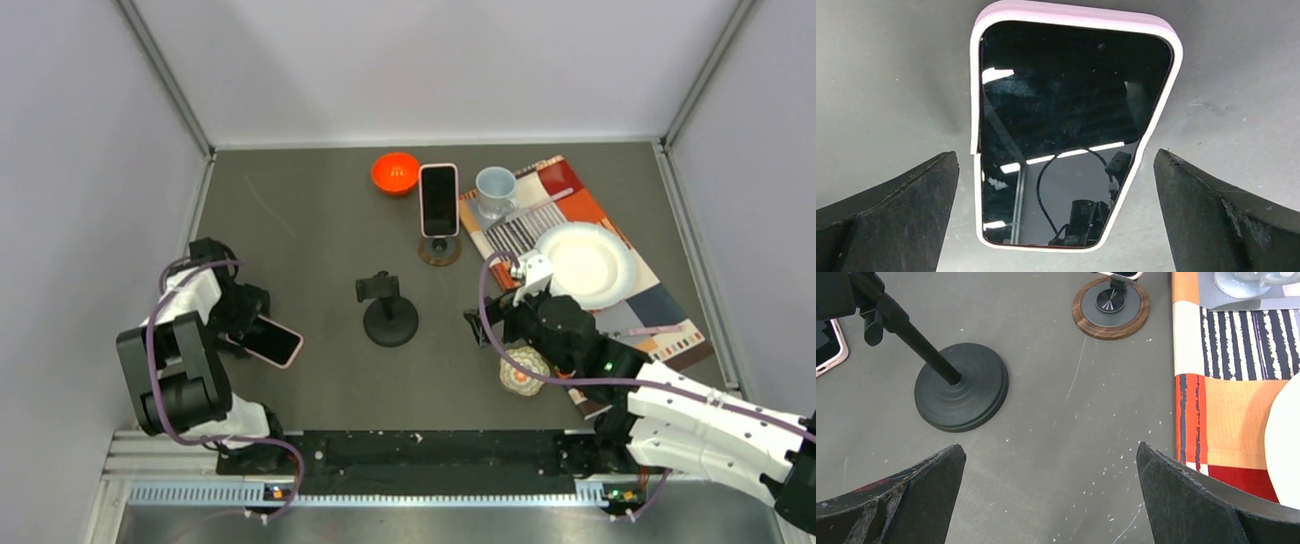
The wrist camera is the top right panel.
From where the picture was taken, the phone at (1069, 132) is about 5.8 inches away.
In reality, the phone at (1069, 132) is 3.0 inches wide.
